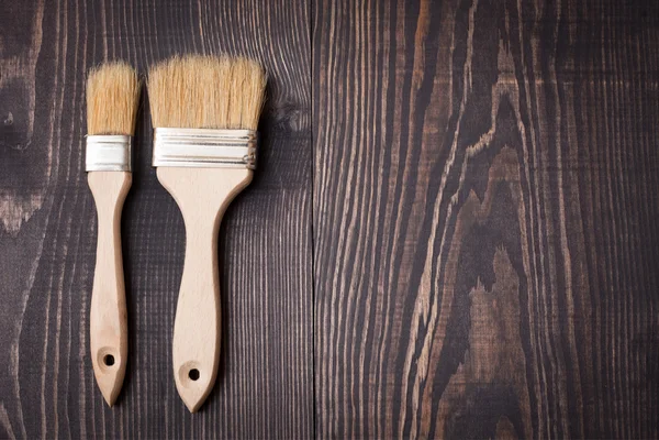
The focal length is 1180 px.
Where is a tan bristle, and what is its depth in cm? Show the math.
Position in the image: (207, 92)
Endpoints: (148, 92), (264, 92)
Span in the image = 264 - 148 = 116 px
Physical span ~ 6.9 cm
Depth = focal length * physical span / span in the image = 1180 * 6.9 / 116 = 70.2 cm
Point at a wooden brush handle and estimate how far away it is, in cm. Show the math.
Position in the image: (199, 275)
Endpoints: (192, 411), (205, 169)
Span in the image = sqrt((205 - 192)**2 + (411 - 169)**2) = 242 px
Physical span ~ 14.5 cm
Depth = focal length * physical span / span in the image = 1180 * 14.5 / 242 = 70.7 cm
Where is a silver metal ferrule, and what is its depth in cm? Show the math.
Position in the image: (204, 147)
Endpoints: (154, 146), (255, 149)
Span in the image = sqrt((255 - 154)**2 + (149 - 146)**2) = 101 px
Physical span ~ 6.0 cm
Depth = focal length * physical span / span in the image = 1180 * 6.0 / 101 = 70.1 cm
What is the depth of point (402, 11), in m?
0.738
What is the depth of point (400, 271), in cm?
72.1
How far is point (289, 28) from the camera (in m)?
0.733
